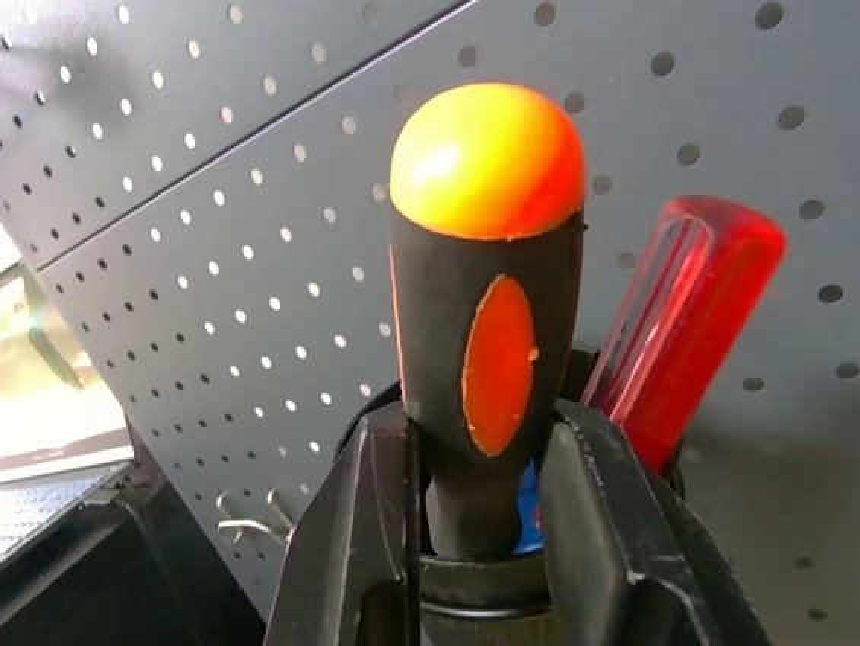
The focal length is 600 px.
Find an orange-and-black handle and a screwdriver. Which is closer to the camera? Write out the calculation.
Orange-and-black handle: pixel (489, 160), depth ≈ 6.6 cm
Screwdriver: pixel (711, 258), depth ≈ 10.1 cm
Comparison: 6.6 < 10.1
Answer: orange-and-black handle
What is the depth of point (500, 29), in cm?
17.5
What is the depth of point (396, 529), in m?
0.069
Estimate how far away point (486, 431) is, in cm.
8.7
